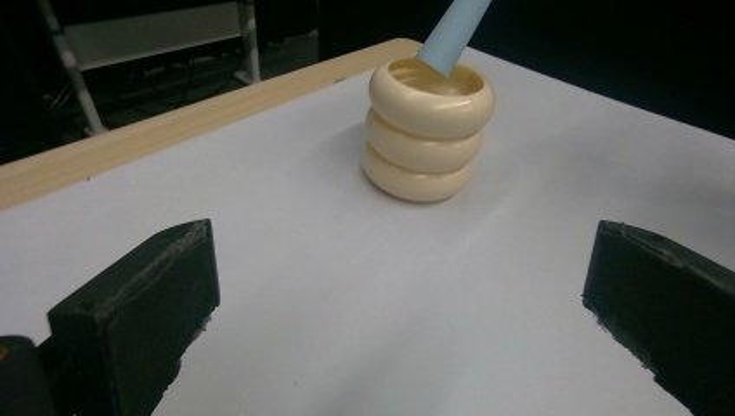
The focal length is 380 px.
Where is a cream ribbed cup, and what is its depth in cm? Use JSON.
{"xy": [430, 113], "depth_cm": 27.6}
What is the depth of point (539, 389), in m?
0.22
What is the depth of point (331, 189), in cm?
33.5
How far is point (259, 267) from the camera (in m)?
0.27
